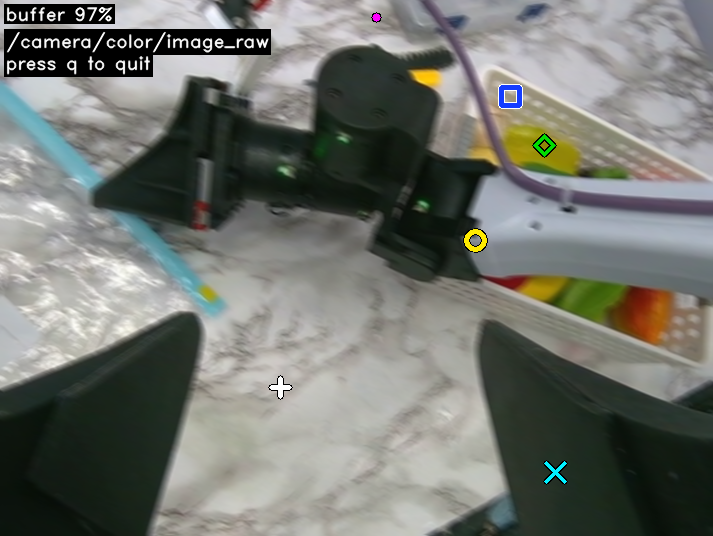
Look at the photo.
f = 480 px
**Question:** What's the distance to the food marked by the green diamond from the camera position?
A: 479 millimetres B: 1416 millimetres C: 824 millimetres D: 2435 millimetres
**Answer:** A

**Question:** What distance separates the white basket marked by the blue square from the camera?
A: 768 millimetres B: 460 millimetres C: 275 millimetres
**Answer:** B

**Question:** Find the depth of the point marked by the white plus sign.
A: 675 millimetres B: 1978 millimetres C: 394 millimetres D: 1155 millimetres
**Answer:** C

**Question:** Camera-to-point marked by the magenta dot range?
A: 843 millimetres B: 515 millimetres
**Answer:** B

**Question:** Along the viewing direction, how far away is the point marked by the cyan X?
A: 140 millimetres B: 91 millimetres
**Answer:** B

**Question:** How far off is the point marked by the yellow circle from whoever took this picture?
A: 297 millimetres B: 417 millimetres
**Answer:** A

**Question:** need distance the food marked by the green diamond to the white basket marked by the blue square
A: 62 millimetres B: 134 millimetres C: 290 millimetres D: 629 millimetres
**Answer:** A

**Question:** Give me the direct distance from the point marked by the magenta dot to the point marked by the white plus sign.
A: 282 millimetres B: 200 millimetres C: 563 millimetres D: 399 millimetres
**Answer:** D

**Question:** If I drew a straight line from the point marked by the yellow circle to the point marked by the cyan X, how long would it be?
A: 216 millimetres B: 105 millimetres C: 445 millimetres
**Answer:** A

